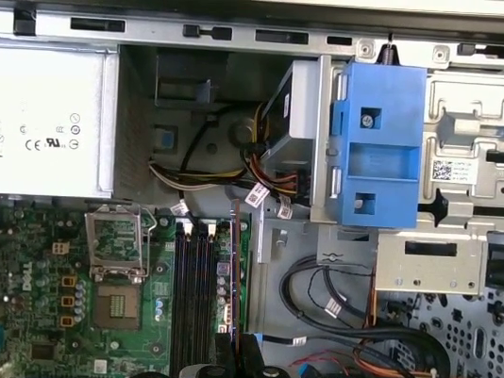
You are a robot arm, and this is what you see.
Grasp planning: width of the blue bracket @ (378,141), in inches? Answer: approx. 1.8 inches
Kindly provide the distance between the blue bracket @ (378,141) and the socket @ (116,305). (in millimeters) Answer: approx. 257 millimeters
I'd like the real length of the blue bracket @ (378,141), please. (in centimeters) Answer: approx. 8.1 centimeters
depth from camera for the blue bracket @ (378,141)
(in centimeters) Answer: approx. 18.6 centimeters
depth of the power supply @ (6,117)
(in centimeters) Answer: approx. 19.4 centimeters
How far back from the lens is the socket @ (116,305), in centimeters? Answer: approx. 34.2 centimeters
